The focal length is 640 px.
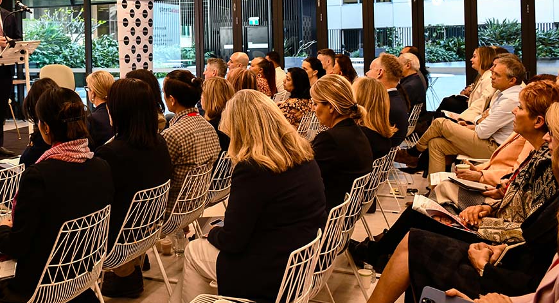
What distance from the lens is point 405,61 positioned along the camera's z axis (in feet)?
23.9

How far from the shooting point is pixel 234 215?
8.36ft

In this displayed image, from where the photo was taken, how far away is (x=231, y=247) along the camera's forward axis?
2572 millimetres

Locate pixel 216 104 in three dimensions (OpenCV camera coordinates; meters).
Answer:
(-0.46, -0.35, 4.73)

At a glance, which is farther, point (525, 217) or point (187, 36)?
point (187, 36)

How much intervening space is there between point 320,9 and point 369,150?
7.53 metres

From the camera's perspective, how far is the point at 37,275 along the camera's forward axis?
262cm

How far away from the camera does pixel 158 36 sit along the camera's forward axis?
12.3 metres

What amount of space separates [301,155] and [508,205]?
4.05 ft

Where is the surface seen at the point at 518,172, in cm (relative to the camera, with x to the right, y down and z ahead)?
(125, 11, 338)

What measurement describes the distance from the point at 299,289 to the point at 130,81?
149 cm

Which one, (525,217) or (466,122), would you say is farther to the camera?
(466,122)

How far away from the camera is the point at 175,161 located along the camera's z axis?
3749mm

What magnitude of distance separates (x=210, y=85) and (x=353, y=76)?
3.52 metres

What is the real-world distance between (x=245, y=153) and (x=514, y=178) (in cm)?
157

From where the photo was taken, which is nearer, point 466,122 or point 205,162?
point 205,162

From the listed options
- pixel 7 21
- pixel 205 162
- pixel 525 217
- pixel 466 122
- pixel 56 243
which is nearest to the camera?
pixel 56 243

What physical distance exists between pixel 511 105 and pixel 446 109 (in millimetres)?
2608

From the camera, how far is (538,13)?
9.47m

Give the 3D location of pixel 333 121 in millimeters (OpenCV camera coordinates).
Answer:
(311, -172, 3687)

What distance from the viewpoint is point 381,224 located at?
17.4ft

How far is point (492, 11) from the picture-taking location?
9697mm

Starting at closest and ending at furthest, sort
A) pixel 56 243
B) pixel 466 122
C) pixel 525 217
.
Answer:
pixel 56 243 → pixel 525 217 → pixel 466 122
